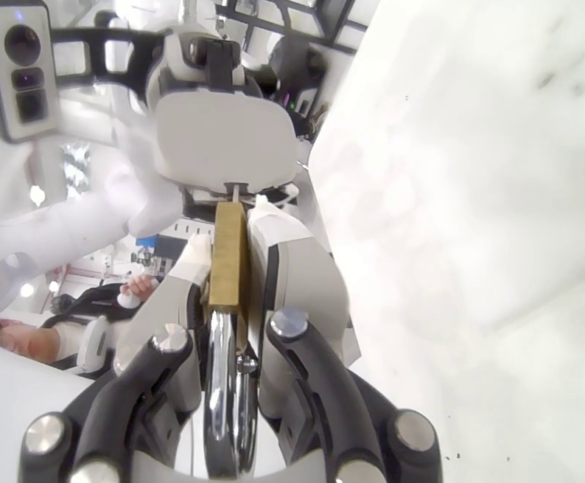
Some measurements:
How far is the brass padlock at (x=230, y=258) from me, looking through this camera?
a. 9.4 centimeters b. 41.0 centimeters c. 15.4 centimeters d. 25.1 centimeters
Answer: a.
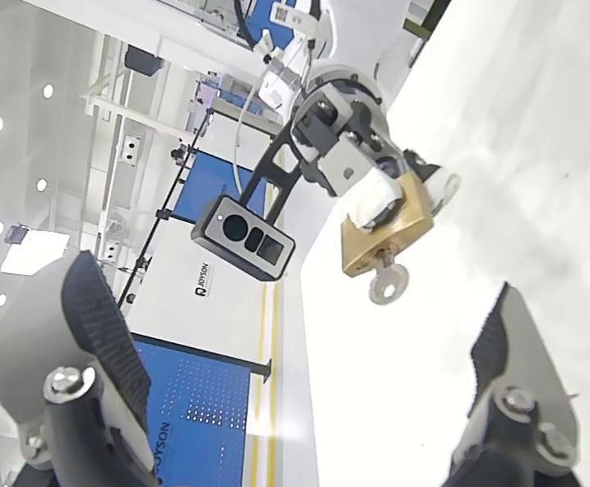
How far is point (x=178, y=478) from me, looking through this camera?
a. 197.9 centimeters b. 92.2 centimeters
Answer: a.
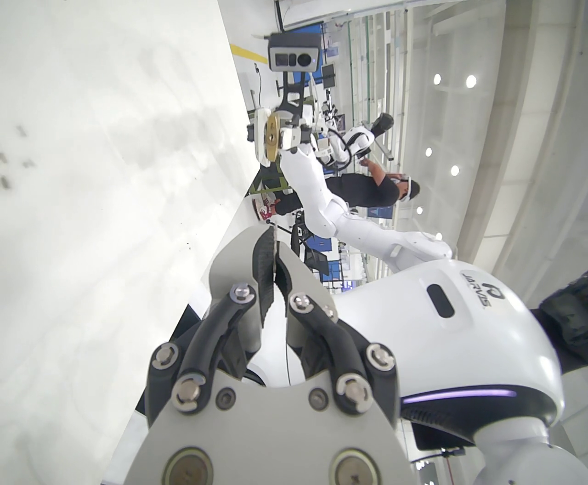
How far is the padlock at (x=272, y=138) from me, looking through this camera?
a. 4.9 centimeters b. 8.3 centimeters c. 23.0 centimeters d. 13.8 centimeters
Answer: c.
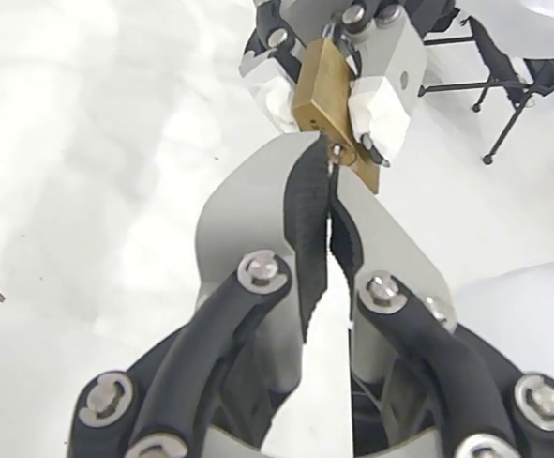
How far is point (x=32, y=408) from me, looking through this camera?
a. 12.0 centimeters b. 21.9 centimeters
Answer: b.
